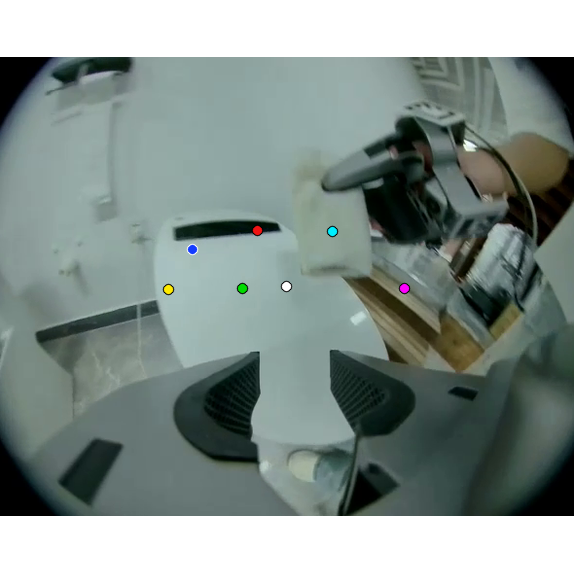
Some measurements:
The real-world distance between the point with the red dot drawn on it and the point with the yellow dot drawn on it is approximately 11 in.
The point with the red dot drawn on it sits 15 in from the camera.
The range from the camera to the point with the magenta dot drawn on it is 39 in.
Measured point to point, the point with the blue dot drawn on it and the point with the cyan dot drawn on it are 11 in apart.
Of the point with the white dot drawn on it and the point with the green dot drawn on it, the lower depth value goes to the point with the green dot drawn on it.
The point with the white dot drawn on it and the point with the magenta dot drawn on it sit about 47 in from each other.
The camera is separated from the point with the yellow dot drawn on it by 8 in.
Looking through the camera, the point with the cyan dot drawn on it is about 6 in away.
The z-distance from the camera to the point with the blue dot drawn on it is 11 in.
